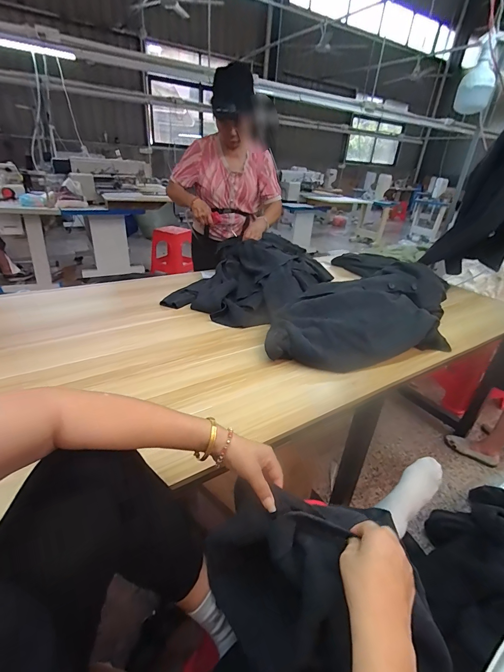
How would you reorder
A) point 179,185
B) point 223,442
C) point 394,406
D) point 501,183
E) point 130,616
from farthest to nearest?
point 394,406, point 179,185, point 501,183, point 130,616, point 223,442

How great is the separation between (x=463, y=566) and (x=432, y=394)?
1.07 m

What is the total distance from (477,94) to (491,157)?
265mm

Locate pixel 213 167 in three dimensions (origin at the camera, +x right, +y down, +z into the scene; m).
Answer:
(-0.167, -0.735, 1.386)

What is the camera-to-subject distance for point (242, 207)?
4.979 ft

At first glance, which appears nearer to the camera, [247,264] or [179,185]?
[247,264]

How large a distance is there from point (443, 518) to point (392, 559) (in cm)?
107.1

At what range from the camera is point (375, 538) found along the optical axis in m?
0.35

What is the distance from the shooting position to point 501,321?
1193 mm

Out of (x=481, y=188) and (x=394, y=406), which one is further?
(x=394, y=406)

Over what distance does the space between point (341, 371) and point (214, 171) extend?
1.06 m

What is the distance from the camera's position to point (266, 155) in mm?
1429

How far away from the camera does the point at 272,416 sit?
0.67 metres

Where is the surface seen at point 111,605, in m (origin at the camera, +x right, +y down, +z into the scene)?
(-0.386, 0.741, 0.872)

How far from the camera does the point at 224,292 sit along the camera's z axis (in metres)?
1.08

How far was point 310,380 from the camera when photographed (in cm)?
79.6

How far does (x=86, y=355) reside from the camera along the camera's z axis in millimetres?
818

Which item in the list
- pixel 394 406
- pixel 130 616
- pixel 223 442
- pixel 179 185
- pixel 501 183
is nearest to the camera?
pixel 223 442

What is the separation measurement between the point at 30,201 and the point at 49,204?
143 millimetres

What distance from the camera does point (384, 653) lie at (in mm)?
272

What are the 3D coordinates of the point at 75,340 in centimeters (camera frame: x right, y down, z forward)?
(-48.4, 1.3, 87.2)

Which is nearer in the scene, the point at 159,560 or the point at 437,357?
the point at 159,560

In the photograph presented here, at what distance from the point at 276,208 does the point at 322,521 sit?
133.8cm
